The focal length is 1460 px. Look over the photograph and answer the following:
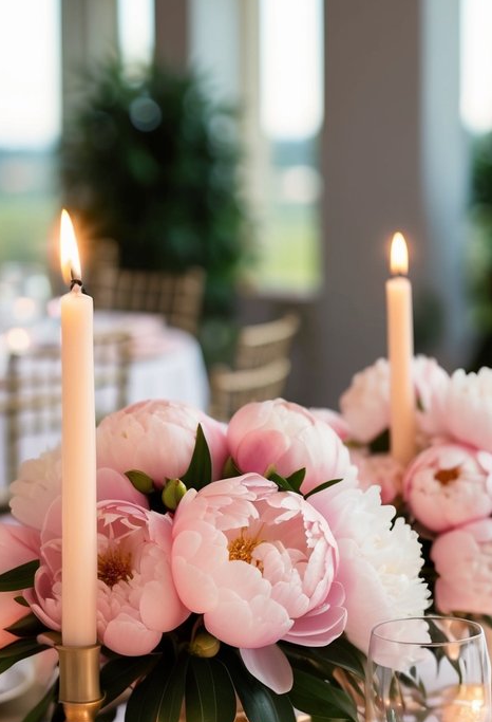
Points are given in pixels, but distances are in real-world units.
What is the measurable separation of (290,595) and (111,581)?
0.45 feet

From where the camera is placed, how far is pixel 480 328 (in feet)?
22.9

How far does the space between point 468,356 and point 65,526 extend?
6134 millimetres

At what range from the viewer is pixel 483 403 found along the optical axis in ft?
4.33

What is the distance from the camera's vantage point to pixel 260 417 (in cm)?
113

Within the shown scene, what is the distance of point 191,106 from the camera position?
23.3 feet

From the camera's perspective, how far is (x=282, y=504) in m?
1.03

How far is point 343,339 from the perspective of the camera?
7243 mm

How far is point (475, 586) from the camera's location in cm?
127

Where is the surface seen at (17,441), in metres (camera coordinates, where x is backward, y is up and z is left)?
(-3.23, -0.18, 0.51)

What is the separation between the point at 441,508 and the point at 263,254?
6691 mm

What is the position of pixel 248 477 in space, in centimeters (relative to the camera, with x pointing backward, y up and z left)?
(-105, -8, 0)

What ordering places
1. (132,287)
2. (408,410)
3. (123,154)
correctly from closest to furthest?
(408,410), (132,287), (123,154)

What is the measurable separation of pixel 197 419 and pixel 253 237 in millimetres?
6659

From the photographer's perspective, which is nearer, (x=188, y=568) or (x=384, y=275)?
(x=188, y=568)

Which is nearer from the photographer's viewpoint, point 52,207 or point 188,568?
point 188,568

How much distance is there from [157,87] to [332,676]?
246 inches

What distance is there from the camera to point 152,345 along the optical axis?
4.41 meters

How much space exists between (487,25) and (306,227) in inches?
56.4

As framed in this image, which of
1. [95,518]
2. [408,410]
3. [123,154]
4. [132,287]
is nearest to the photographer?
[95,518]

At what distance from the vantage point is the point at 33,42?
26.1ft

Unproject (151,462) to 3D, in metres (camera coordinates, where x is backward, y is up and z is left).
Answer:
(-1.10, -0.08, 0.07)
